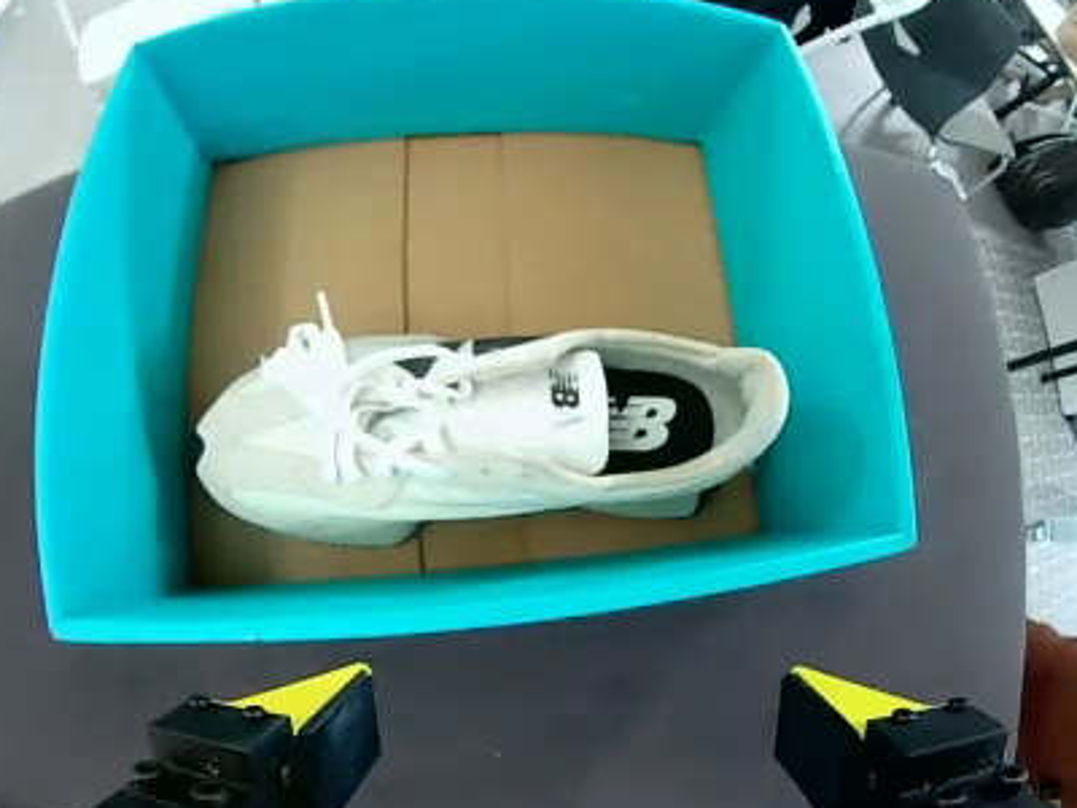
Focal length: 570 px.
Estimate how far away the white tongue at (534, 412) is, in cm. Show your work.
Physical size ≈ 6.5 cm
Opposite edges: (448, 412), (607, 412)
Size in pixels = 607 - 448 = 159 px
Distance from the camera = focal length × physical size / size in pixels = 570 × 6.5 / 159 = 23.3 cm
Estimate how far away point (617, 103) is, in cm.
31.6
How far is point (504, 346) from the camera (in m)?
0.254
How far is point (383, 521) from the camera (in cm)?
24.6
